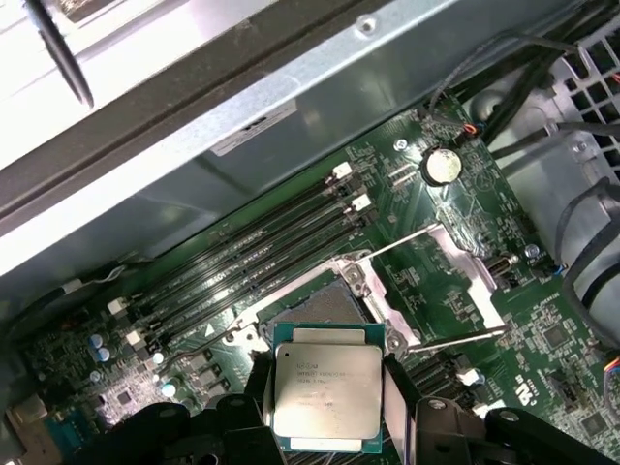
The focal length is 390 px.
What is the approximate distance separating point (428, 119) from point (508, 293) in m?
0.12

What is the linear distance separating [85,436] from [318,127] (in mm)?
228

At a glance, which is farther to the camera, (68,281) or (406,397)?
(68,281)

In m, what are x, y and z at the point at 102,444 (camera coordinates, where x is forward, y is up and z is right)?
(0.088, -0.047, -0.048)

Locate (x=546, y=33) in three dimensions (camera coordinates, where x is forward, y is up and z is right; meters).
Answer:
(0.221, 0.120, 0.139)

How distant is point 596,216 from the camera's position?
243 millimetres

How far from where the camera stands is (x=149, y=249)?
0.735 feet

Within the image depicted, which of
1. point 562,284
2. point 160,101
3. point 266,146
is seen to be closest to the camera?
point 160,101

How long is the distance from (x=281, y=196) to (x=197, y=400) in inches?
5.30

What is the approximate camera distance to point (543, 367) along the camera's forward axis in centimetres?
23.1

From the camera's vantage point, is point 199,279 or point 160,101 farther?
point 199,279

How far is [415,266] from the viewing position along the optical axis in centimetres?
23.1

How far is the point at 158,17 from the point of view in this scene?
25.2cm

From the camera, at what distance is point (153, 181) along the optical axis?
0.08m

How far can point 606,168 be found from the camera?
236 mm

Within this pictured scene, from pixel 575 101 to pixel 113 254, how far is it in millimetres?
278

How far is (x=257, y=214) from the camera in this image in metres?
0.23

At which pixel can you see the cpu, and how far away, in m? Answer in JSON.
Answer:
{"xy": [325, 387], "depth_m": 0.150}
